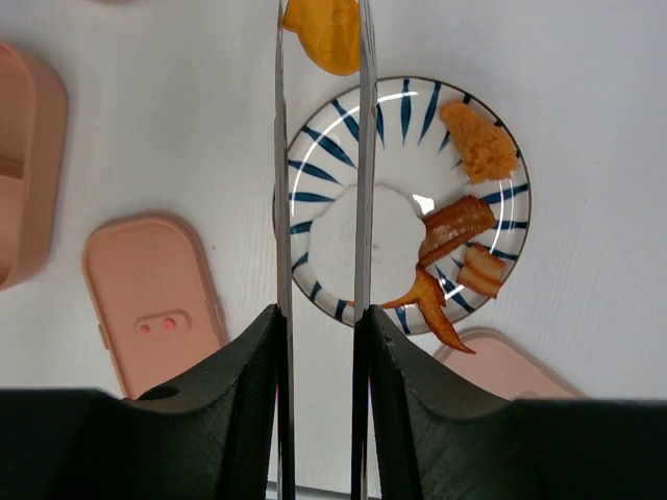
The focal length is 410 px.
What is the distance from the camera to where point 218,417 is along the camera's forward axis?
0.062 m

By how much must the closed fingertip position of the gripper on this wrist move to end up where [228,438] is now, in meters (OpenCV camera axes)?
(-0.014, 0.011, -0.081)

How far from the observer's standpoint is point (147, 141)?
324 millimetres

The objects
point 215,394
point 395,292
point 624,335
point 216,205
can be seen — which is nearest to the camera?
point 215,394

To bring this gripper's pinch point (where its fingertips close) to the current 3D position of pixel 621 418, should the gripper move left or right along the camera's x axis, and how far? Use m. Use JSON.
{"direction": "right", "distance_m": 0.027}

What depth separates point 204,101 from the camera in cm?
31.9

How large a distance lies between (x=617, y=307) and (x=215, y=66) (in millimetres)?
393

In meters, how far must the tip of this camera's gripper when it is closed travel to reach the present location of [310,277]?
0.186

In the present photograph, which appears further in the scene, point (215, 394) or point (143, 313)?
point (143, 313)

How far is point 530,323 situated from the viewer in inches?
13.97

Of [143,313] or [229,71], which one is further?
[143,313]

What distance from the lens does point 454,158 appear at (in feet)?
1.058

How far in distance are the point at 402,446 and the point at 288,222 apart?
263 millimetres

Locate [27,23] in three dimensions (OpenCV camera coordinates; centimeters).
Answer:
(-23.3, -17.5, 30.8)

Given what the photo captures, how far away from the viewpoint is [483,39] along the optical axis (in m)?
0.313

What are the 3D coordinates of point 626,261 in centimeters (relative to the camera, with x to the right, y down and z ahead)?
(25.1, 0.7, 34.6)

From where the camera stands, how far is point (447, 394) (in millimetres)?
73

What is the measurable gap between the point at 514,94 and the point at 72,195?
365 millimetres

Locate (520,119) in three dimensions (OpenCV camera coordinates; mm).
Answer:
(148, -106, 321)

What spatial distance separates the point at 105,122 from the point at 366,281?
0.242 metres

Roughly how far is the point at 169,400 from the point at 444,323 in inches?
11.18

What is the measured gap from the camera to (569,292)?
0.350 meters

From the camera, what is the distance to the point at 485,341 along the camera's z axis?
352 mm

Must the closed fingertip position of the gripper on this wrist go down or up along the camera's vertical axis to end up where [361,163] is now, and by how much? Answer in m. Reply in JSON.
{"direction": "up", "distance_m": 0.092}

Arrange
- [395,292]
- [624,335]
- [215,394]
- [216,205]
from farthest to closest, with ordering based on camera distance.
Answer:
[624,335] → [216,205] → [395,292] → [215,394]

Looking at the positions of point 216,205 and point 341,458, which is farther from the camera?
point 341,458

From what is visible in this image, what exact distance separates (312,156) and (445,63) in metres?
0.126
